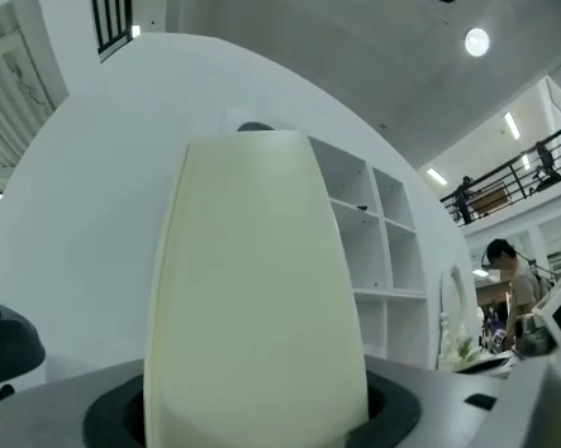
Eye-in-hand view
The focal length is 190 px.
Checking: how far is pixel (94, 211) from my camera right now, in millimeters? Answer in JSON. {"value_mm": 553}
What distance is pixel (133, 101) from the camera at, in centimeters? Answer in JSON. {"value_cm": 84.4}
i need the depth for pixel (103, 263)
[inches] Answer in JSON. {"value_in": 19.7}
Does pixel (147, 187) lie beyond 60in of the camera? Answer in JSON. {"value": false}
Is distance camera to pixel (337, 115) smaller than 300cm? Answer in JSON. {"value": true}
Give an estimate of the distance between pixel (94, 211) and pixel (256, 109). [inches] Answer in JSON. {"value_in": 42.1}
